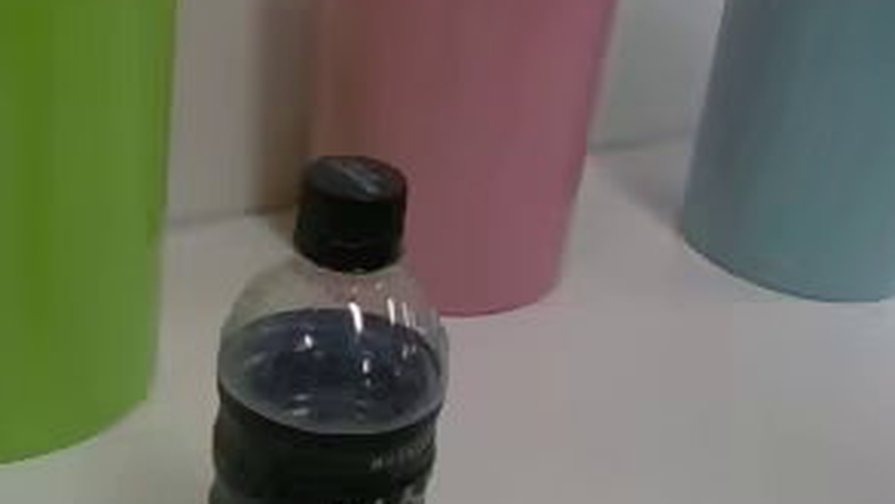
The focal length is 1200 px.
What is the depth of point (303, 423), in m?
0.332
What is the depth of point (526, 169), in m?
0.609
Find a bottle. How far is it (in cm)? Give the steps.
Location: (328, 450)
Edge pixels: (212, 434), (434, 450)
Span in the image = sqrt((434 - 212)**2 + (450 - 434)**2) = 223 px
Real span ~ 6.5 cm
Distance = focal length * real span / span in the image = 1200 * 6.5 / 223 = 35.0 cm
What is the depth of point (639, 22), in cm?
83.1
